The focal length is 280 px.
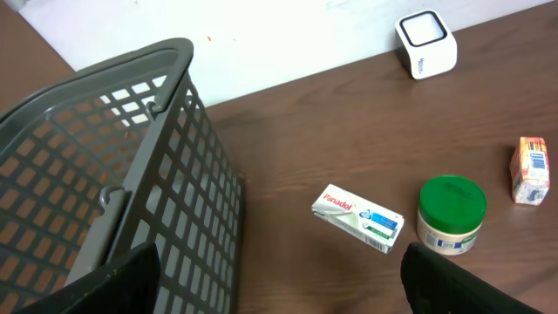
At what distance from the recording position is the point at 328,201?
423 millimetres

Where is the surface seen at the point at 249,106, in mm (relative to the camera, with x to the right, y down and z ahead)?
(-77, -124, 703)

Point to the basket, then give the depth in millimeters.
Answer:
[105,174], 487 millimeters

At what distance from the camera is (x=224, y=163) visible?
0.421 m

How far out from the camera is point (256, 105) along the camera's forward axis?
0.699 meters

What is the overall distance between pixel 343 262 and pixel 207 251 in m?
0.187

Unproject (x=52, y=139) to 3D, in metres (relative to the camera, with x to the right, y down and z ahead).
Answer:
(-0.344, -0.027, 0.422)

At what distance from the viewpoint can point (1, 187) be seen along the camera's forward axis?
1.113ft

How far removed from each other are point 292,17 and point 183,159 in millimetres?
449

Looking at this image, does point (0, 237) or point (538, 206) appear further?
point (538, 206)

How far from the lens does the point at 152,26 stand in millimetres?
614

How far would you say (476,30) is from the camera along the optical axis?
0.625 m

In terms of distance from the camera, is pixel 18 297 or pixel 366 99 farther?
pixel 366 99

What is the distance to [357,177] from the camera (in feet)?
1.538

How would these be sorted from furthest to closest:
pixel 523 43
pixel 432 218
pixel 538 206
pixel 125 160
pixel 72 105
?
1. pixel 523 43
2. pixel 125 160
3. pixel 72 105
4. pixel 538 206
5. pixel 432 218

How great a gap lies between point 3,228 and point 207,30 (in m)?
0.497

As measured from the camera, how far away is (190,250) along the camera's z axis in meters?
0.279

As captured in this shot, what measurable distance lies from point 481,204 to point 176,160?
1.046 ft
